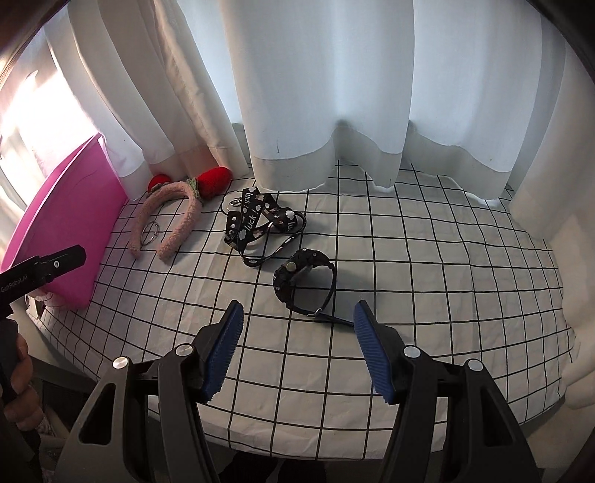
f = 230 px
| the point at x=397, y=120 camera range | 23.8 cm |
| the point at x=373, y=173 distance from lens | 33.6 cm |
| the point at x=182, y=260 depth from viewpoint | 30.7 cm |
